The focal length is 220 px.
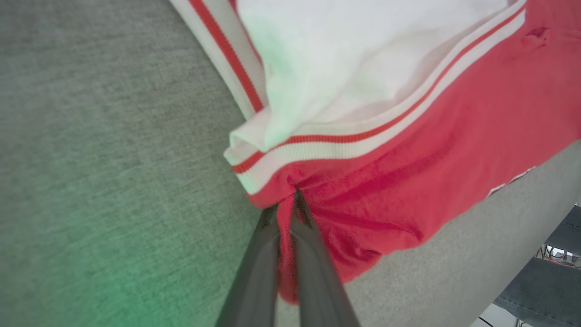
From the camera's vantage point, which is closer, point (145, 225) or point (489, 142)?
point (145, 225)

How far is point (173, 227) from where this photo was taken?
8.7cm

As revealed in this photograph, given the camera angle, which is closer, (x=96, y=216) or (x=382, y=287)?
(x=96, y=216)

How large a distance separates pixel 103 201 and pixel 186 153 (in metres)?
0.032

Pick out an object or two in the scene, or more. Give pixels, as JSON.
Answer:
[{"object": "floor", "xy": [493, 315]}]

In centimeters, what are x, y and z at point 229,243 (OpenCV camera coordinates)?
(-2.6, 3.7, 9.5)

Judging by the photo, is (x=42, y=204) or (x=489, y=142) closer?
(x=42, y=204)

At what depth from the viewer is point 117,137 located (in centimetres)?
7.5

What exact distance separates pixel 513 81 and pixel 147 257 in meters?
0.235

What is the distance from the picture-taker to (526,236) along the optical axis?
20.4 cm

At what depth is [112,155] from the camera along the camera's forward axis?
76 millimetres

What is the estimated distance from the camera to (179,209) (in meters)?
0.087

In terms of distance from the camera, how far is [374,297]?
130 mm

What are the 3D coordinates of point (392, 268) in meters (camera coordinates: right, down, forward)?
(0.060, 0.067, 0.132)

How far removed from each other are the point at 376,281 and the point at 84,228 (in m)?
0.141

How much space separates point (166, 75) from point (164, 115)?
0.048 feet

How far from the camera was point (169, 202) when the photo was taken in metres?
0.086

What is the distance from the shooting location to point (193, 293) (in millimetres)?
92
